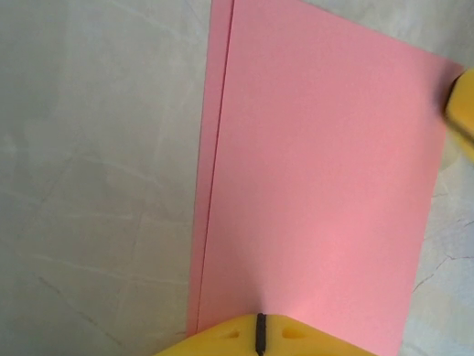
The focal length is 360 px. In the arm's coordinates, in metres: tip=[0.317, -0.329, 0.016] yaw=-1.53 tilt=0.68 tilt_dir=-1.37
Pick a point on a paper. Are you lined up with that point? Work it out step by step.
Paper: pixel (317, 161)
Going straight down, the gripper lands at: (255, 330)
Offset right in the image ≈ 0.020 m
Offset up in the image ≈ 0.042 m
Image right, in the arm's axes = (cos(yaw), sin(yaw)) = (cos(-1.53), sin(-1.53)) = (0.041, -0.999)
Image up, in the arm's axes = (-sin(yaw), cos(yaw)) = (0.999, 0.041)
Move = offset right × image right + offset up × image up = 0.020 × (0.041, -0.999) + 0.042 × (0.999, 0.041) = (0.043, -0.018) m
Goal = tip + move = (0.317, -0.329) + (0.043, -0.018) = (0.360, -0.347) m
Distance to move = √(0.043² + (-0.018)²) = 0.047 m
Lined up (within 0.02 m)? 0.047 ≥ 0.02, so no
